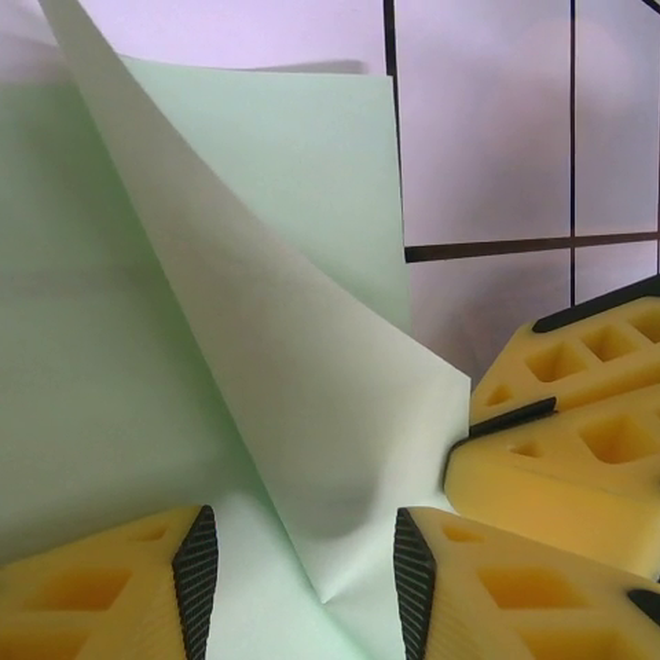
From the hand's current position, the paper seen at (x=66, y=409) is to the left.
